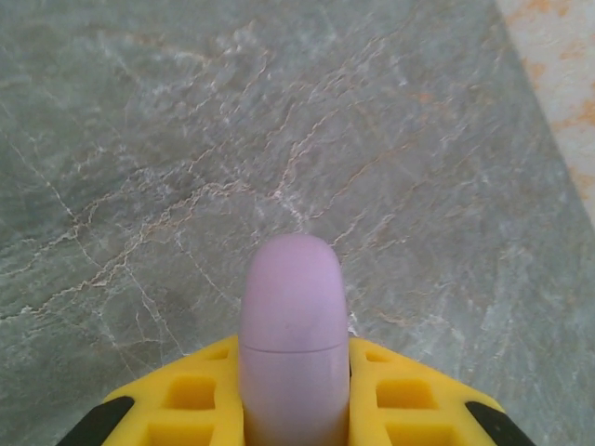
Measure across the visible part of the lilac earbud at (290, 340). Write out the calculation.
Real size ≈ 1.9 cm
Endpoints: (239, 340), (348, 340)
Size in the image = 348 − 239 = 109 px
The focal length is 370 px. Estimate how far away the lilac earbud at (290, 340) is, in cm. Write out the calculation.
Distance = focal length × real size ÷ size in the image = 370 × 1.9 ÷ 109 = 6.4 cm
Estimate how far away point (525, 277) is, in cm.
28.1
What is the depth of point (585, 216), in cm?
37.3
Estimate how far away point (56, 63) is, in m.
0.138
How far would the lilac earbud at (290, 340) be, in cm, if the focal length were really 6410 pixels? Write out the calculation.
Distance = focal length × real size ÷ size in the image = 6410 × 1.9 ÷ 109 = 111.7 cm
